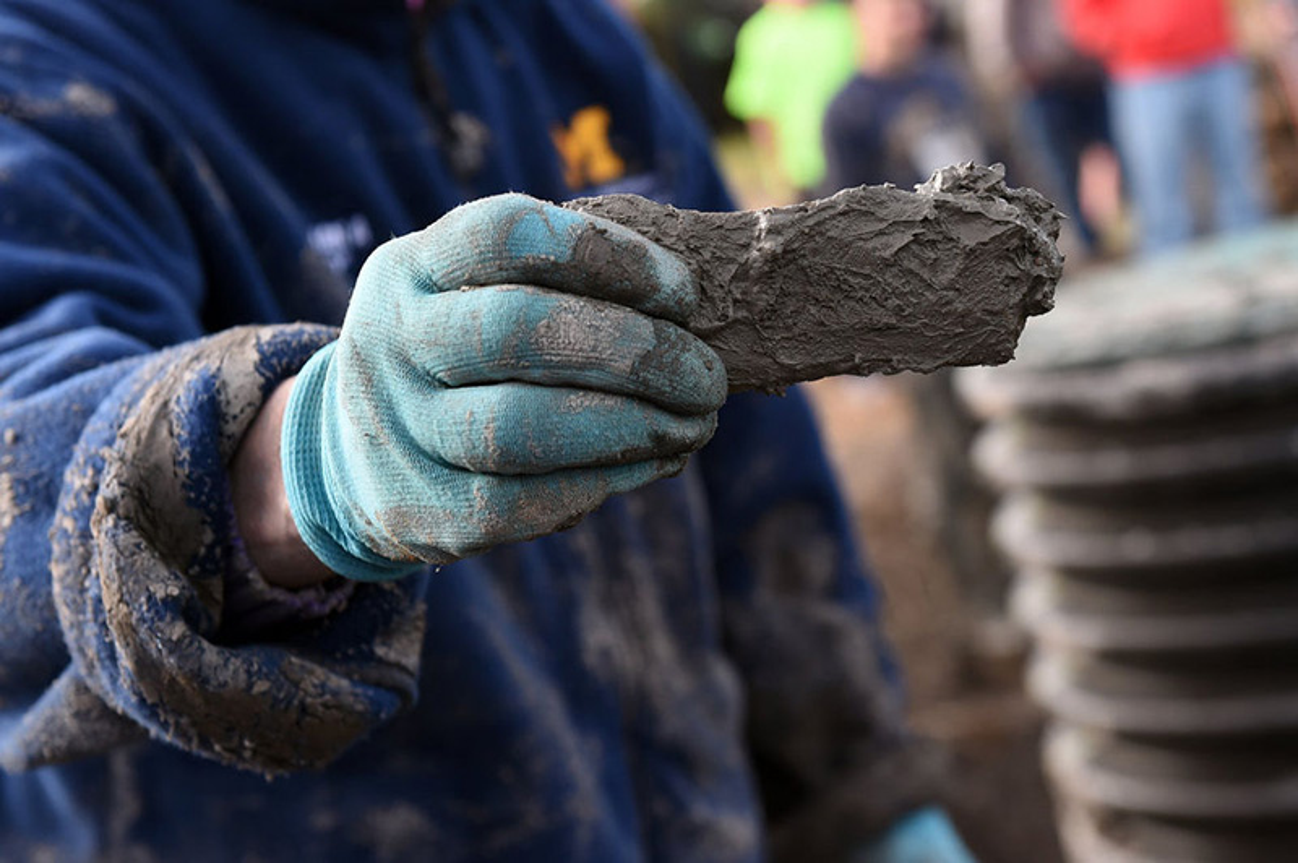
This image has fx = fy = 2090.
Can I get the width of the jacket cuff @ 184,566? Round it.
14 centimeters
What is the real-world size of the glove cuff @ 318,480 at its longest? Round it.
7 centimeters
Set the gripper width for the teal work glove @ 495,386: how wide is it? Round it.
10 centimeters
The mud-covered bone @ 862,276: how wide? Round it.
6 centimeters
